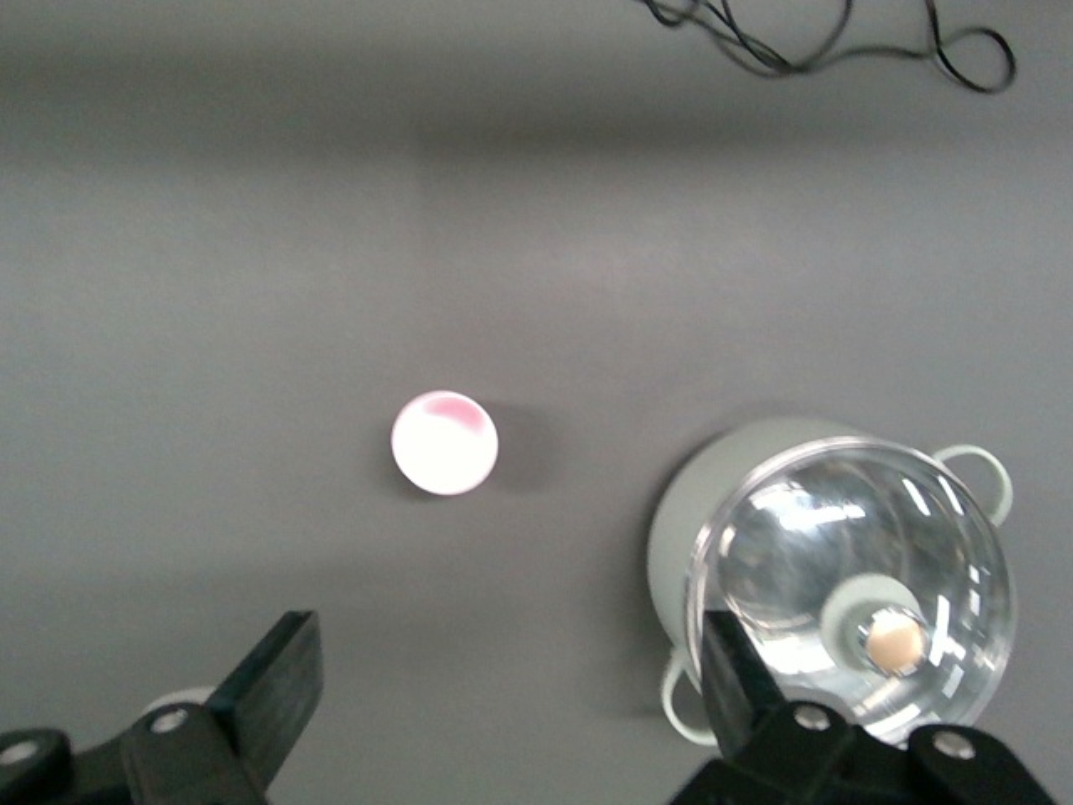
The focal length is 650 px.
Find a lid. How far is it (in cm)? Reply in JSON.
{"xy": [855, 557], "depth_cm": 56.0}
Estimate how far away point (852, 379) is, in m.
0.590
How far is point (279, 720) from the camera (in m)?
0.130
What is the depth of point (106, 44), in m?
0.539
